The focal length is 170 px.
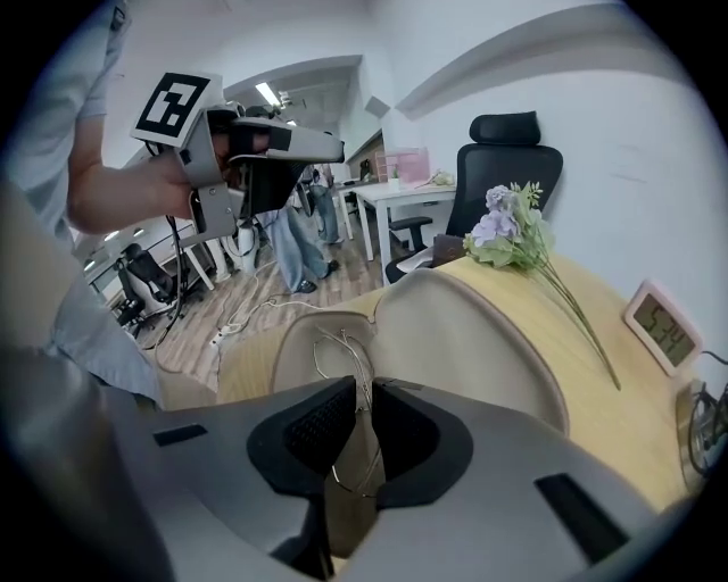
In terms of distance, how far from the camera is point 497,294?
7.27 inches

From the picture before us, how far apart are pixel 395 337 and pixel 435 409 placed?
0.289ft

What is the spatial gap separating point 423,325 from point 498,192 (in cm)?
23.4

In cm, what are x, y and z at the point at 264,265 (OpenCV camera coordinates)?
(-147.1, -41.0, 227.0)

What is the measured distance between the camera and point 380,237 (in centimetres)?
97.6

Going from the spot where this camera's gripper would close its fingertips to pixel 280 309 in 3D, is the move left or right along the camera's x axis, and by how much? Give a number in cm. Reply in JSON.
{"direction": "left", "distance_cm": 75.6}

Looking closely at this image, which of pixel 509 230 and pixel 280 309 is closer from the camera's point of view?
pixel 509 230

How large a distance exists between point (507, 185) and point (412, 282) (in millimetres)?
801

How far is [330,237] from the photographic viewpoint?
232.7 cm

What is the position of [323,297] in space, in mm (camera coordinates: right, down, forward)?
(-373, 33, 1493)

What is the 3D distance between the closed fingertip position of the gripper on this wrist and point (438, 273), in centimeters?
9.7

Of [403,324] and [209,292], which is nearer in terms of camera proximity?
[403,324]

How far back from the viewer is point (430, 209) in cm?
131.1

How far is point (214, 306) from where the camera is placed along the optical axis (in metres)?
1.677

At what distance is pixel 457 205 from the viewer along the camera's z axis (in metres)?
0.788

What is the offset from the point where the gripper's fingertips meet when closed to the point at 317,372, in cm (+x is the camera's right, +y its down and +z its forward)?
(-3.6, 1.8, 3.7)

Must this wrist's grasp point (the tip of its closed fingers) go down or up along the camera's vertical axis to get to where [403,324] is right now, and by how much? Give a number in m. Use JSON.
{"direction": "up", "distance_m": 0.025}

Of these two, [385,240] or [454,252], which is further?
[385,240]

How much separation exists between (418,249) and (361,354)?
2.820 ft

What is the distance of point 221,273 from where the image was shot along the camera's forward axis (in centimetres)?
217.9

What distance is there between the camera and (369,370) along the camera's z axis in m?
0.142

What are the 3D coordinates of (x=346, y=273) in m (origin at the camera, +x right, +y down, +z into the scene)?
(-0.199, -0.208, 1.750)

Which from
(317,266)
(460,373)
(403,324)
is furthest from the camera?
(317,266)

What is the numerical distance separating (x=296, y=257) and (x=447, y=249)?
1.280 m

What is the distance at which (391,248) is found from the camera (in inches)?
76.88

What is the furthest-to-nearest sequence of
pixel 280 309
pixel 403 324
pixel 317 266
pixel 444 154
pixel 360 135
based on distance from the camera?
pixel 360 135
pixel 317 266
pixel 280 309
pixel 444 154
pixel 403 324

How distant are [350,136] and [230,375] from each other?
4.537 meters
